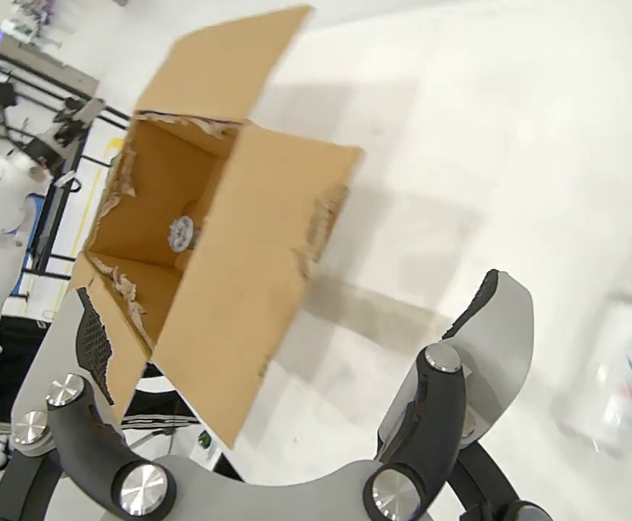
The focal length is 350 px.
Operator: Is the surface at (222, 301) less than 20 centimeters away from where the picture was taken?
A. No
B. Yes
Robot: A.
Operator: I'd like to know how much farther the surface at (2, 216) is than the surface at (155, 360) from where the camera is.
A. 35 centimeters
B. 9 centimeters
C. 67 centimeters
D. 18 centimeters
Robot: D.
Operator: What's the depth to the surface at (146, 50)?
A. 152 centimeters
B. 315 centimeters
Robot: B.
